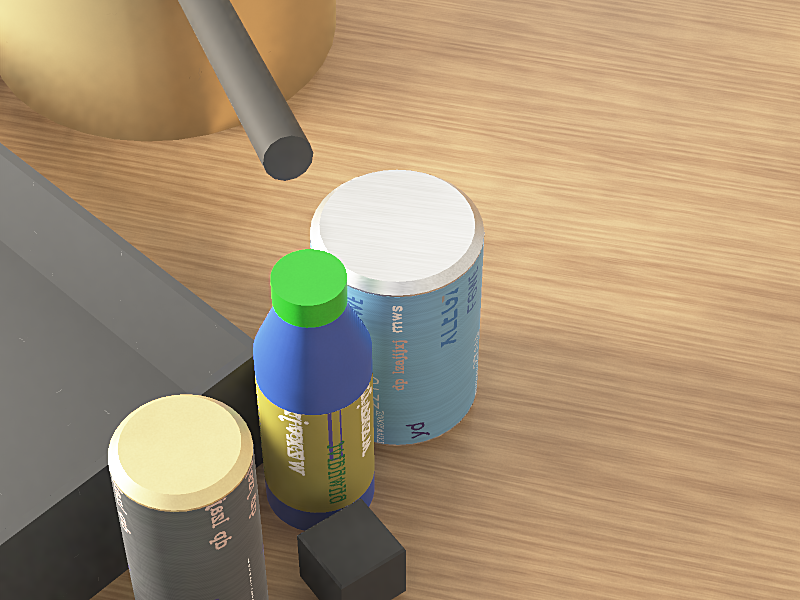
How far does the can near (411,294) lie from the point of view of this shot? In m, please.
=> Roughly 0.753 metres.
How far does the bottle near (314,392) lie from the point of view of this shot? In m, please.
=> Roughly 0.729 metres.
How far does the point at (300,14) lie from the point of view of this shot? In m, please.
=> Roughly 0.957 metres.
